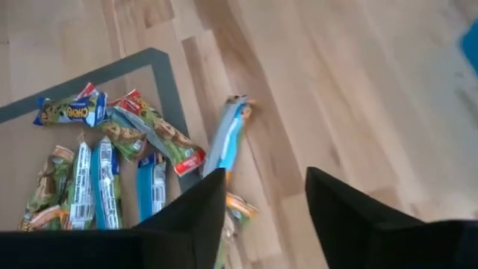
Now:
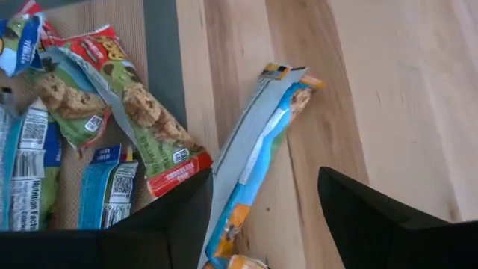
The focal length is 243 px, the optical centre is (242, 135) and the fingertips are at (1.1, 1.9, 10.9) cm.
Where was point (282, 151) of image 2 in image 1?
[243, 142]
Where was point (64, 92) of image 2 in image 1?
[119, 130]
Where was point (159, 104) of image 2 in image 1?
[173, 127]
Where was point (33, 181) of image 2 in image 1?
[109, 182]
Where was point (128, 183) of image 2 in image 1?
[162, 173]
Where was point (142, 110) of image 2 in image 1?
[165, 131]
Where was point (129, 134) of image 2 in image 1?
[158, 146]
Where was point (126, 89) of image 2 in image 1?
[155, 122]
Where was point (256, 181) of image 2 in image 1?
[230, 157]
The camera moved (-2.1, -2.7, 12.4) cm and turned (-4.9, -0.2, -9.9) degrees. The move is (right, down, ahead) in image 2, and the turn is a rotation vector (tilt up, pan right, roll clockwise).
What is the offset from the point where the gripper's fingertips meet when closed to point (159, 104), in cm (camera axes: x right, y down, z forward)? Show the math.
Match in image 1: (173, 127)
Lens distortion: small
Without the rotation = (173, 127) rotated by (4.9, 0.2, 9.9) degrees = (178, 94)
Disparity in x = 178 − 159 = 19 px
Pixels from centre = 178 − 242 = -64 px
Depth = (focal length × move right − pixels from centre × move ahead) ÷ disparity = (243 × (-2.1) − (-64) × 12.4) ÷ 19 = (-510.3 − (-793.6)) ÷ 19 = 283.3 ÷ 19 = 14.9 cm
Right of the camera = (x − centre x) × depth ÷ focal length = (159 − 242) × 14.9 ÷ 243 = -5.1 cm
Down from the camera = (y − centre y) × depth ÷ focal length = (104 − 135) × 14.9 ÷ 243 = -1.9 cm
Offset = (right, down, depth) − fingertips = (-5.1, -1.9, 14.9) − (1.1, 1.9, 10.9) = (-6.2, -3.8, 4.0) cm
Is that point where the fingertips would close? no
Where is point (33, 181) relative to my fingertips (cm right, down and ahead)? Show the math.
Match in image 1: (109, 182)
Lens distortion: small
Without the rotation = (109, 182) rotated by (4.9, 0.2, 9.9) degrees = (107, 138)
Disparity in x = 107 − 33 = 74 px
Pixels from centre = 107 − 242 = -135 px
Depth = (focal length × move right − pixels from centre × move ahead) ÷ disparity = (243 × (-2.1) − (-135) × 12.4) ÷ 74 = (-510.3 − (-1674)) ÷ 74 = 1163.7 ÷ 74 = 15.7 cm
Right of the camera ≈ -13.7 cm
Down from the camera ≈ 3.0 cm
Offset = (right, down, depth) − fingertips = (-13.7, 3.0, 15.7) − (1.1, 1.9, 10.9) = (-14.8, 1.1, 4.8) cm
Is that point where the fingertips would close? no
